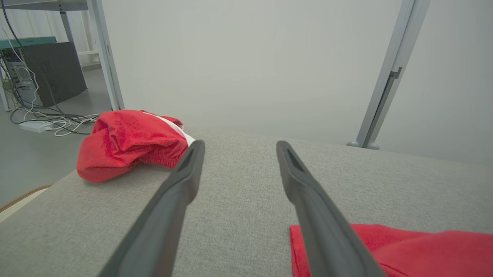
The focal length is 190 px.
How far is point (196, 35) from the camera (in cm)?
62.9
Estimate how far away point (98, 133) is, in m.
0.244
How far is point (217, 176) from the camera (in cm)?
28.3
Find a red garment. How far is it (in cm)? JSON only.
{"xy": [132, 139], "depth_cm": 24.8}
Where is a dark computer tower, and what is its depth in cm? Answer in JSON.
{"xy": [50, 58], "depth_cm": 130.0}
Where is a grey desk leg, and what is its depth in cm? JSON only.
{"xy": [62, 12], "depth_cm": 140.2}
